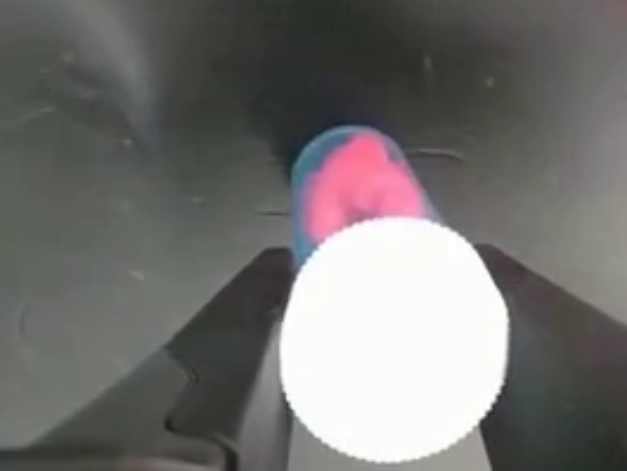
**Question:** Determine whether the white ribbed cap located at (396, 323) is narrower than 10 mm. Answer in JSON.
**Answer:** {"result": false}

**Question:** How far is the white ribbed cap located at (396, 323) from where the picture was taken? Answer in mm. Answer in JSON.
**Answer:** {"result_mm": 80}

